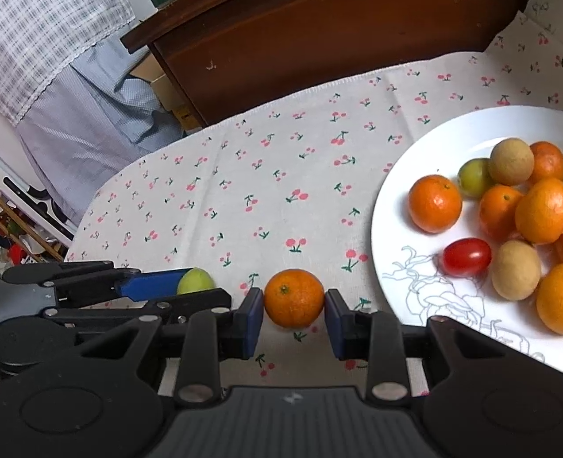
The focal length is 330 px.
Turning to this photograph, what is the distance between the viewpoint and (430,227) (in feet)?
0.543

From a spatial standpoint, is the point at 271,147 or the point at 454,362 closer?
the point at 454,362

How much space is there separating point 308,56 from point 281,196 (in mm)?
187

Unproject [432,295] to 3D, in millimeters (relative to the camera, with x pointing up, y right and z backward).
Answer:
(-33, 74, -148)

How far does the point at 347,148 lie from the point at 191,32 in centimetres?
24.2

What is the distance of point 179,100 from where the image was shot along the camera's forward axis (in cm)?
56.4

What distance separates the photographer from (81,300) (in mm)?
182

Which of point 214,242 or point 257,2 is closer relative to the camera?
point 214,242

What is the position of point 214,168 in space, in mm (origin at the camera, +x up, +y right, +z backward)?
(60, -67, -324)

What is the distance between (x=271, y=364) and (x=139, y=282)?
0.099 m

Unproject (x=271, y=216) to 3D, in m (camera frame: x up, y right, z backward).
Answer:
(0.009, -0.008, -0.248)

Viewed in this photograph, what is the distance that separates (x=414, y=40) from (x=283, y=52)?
5.79 inches

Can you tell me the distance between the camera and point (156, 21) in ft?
1.015

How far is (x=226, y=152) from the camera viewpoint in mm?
332

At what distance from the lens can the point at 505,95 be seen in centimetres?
21.9

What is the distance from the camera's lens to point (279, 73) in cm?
35.8

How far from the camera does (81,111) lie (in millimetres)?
514

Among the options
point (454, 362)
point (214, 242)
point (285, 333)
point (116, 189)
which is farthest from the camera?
point (116, 189)

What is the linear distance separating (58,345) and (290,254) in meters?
0.152

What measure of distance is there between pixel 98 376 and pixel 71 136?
25.73 inches

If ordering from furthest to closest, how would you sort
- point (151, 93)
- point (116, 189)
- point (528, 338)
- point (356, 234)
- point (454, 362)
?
point (151, 93)
point (116, 189)
point (356, 234)
point (528, 338)
point (454, 362)

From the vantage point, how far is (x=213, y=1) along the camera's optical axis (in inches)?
11.08

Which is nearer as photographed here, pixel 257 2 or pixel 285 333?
pixel 285 333
